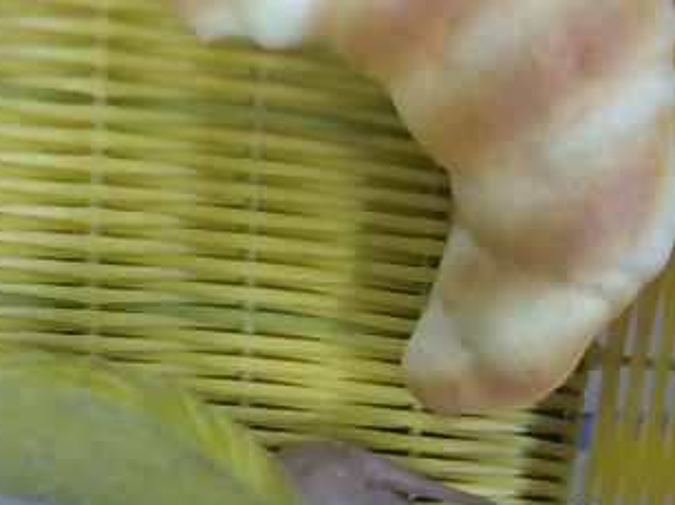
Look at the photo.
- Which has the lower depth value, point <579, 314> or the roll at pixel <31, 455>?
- The roll at pixel <31, 455> is closest.
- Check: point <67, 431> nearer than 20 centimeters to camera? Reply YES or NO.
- YES
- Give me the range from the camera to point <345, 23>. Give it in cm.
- 18.4 centimeters or so.
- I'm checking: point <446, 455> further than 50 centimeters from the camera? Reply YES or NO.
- NO
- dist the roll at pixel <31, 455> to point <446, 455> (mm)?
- Looks like 141 millimeters.
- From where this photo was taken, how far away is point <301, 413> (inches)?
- Depth: 8.9 inches.
